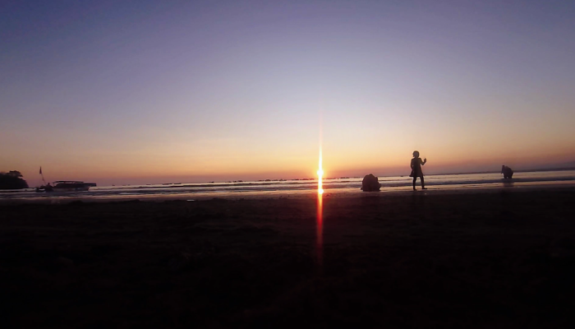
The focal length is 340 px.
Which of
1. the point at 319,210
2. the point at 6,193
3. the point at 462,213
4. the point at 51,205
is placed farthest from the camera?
the point at 6,193

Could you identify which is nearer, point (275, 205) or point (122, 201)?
point (275, 205)

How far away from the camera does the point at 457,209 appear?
32.5 ft

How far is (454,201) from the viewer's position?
11.9m

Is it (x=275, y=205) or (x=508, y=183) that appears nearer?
(x=275, y=205)

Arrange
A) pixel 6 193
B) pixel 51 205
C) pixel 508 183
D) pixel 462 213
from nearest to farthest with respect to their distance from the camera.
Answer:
1. pixel 462 213
2. pixel 51 205
3. pixel 508 183
4. pixel 6 193

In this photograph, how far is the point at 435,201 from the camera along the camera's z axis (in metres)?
12.4

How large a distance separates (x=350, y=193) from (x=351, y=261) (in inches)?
637

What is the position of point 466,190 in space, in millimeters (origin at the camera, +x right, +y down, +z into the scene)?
(9965, 1437, 18906)

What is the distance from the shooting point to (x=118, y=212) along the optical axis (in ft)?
40.3

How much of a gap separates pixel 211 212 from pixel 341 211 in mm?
4250

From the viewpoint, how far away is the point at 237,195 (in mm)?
25047

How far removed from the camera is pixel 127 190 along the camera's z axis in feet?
146

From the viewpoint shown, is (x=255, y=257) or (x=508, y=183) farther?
(x=508, y=183)

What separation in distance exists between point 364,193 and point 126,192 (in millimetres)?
29403

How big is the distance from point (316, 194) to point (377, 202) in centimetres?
882

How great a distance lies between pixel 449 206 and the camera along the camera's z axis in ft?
35.3

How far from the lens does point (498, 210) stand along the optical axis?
9.11 meters

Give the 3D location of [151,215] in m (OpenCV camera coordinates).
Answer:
(-4.51, 1.67, 11.29)

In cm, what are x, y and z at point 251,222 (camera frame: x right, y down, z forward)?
(-94, 153, 900)

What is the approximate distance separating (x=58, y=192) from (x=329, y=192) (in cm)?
4245

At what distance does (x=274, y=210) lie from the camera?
38.0 feet

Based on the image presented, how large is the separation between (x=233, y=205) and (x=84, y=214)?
5473mm
